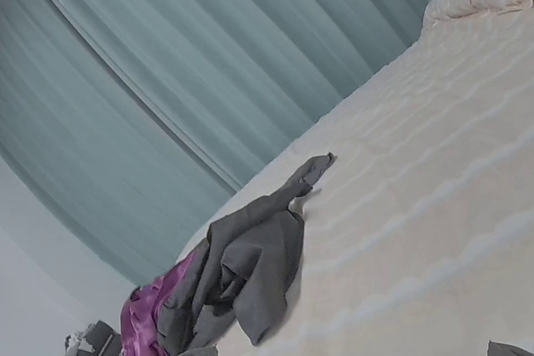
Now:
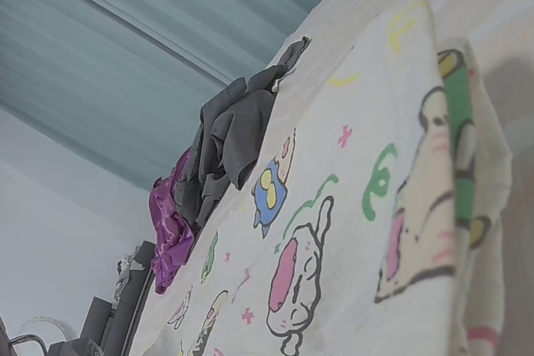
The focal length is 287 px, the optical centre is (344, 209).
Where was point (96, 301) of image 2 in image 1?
out of view
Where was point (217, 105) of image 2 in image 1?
[232, 225]
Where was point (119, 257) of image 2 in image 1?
[69, 332]
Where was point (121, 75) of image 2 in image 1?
[115, 144]
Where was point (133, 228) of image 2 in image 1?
[92, 307]
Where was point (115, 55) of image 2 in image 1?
[114, 122]
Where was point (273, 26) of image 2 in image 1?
[279, 131]
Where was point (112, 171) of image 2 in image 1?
[82, 239]
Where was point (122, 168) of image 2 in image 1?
[94, 238]
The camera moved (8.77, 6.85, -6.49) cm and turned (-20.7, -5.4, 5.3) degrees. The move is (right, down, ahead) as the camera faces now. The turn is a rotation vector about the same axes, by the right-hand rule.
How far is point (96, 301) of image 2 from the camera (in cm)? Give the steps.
In image 1: out of view, so can't triangulate
Depth ≈ 182.8 cm
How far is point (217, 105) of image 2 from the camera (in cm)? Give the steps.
In image 1: (232, 225)
Lens distortion: too large to triangulate
Depth ≈ 41.3 cm
